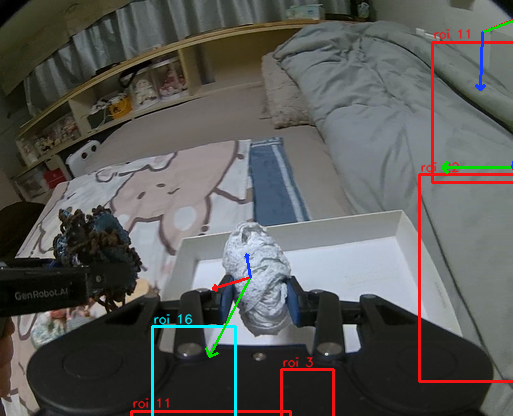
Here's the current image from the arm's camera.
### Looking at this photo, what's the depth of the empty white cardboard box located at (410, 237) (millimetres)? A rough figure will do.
approx. 271 millimeters

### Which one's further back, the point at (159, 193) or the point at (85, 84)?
the point at (85, 84)

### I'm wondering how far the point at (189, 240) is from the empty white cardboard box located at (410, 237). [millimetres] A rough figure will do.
approx. 301 millimeters

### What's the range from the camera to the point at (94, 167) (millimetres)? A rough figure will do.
approx. 709 millimeters

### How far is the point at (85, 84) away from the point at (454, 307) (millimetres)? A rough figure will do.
approx. 1512 millimeters

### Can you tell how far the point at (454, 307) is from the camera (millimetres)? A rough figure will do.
approx. 180 millimeters

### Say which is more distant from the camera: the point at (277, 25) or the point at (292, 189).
the point at (277, 25)

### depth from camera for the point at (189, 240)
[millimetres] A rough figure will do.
approx. 318 millimeters

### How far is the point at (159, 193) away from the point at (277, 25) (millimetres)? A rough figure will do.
approx. 872 millimeters

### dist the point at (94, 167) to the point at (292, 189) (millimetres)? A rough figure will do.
approx. 744 millimeters

